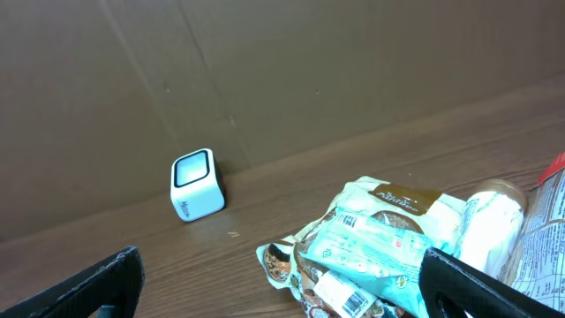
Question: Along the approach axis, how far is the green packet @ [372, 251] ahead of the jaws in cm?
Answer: Approximately 14.2 cm.

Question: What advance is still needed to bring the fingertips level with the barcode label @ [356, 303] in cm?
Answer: Approximately 10.9 cm.

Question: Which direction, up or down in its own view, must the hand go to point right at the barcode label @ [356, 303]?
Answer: Down.

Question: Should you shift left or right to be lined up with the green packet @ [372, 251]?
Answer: Right.

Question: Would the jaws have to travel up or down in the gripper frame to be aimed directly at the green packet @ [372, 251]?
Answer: Down.

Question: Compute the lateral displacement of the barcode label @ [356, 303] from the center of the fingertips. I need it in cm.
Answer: 6.9 cm right.

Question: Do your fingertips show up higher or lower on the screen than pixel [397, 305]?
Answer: Higher.

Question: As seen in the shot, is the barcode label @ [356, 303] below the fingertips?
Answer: Yes.

